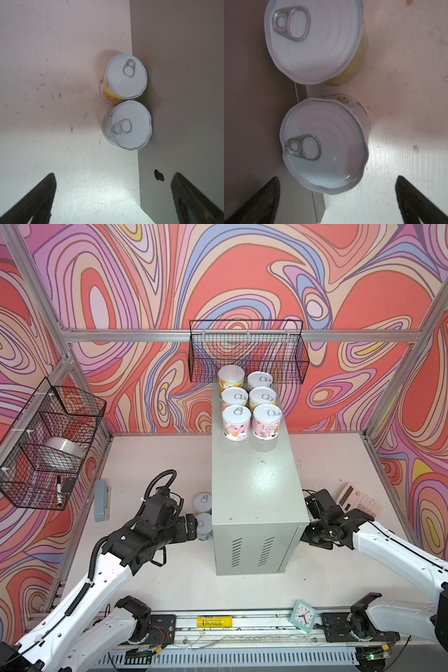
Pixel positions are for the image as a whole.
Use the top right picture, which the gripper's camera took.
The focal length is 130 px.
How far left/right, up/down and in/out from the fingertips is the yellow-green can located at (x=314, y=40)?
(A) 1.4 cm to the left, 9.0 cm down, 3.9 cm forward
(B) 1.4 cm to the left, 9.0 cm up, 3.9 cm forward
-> (B) 1.4 cm to the left, 9.0 cm up, 3.9 cm forward
